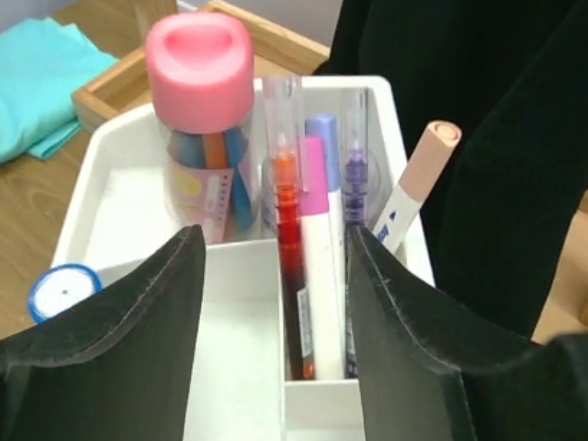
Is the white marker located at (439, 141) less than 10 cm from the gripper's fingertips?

yes

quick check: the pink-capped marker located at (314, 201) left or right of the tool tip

right

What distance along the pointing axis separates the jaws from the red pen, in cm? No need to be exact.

8 cm

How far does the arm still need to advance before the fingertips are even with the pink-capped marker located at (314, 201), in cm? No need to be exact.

5 cm

